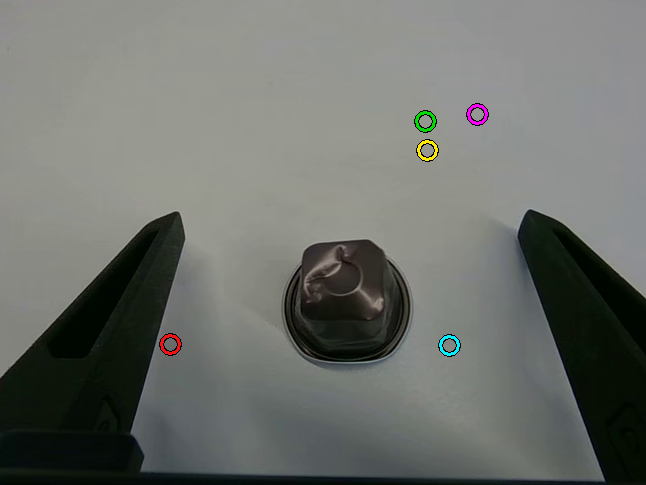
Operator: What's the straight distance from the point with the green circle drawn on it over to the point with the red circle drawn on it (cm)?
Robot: Approx. 11.1 centimetres.
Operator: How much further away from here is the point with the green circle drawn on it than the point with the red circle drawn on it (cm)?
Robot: Approx. 3.0 centimetres.
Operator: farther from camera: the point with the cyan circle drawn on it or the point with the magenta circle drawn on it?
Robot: The point with the magenta circle drawn on it.
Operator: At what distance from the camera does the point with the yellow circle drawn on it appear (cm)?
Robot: Approx. 14.8 centimetres.
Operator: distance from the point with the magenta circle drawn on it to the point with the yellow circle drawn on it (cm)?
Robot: Approx. 2.4 centimetres.
